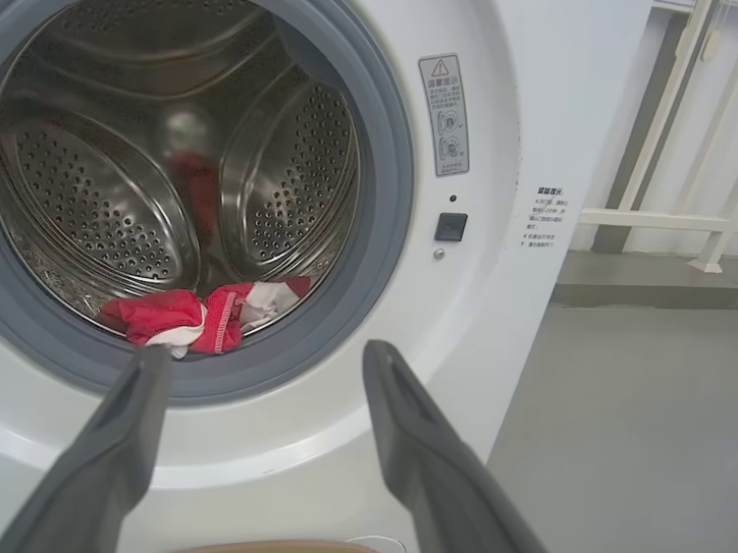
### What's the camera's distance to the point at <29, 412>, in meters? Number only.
0.348

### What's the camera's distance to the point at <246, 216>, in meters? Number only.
0.675

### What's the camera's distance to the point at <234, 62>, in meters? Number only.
0.574

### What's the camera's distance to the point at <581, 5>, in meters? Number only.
0.333

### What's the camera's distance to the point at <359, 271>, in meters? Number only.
0.389

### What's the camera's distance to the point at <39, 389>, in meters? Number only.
0.344

